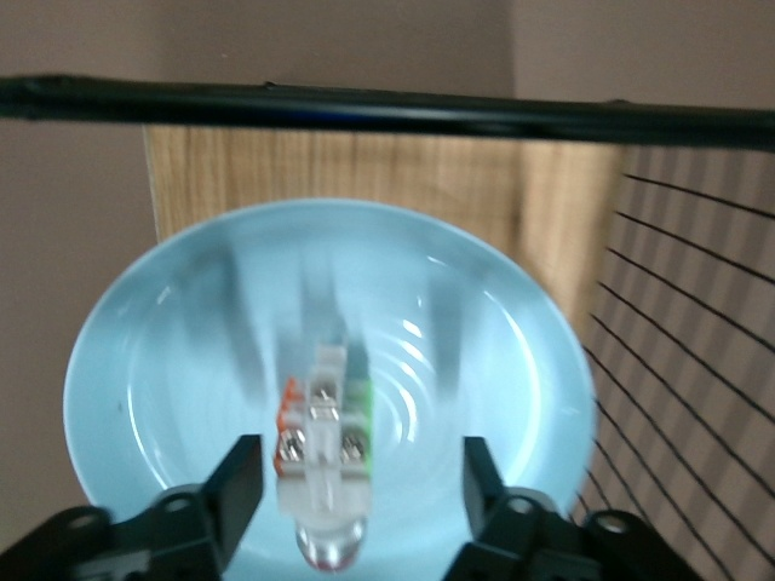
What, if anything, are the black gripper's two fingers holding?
Nothing, they are open
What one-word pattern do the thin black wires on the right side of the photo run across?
Stripes
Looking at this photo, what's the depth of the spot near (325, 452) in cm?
roughly 15.2 cm
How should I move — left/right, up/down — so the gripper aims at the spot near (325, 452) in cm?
1.1 cm to the left, 1.2 cm up
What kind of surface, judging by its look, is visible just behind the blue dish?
A light wood-look surface
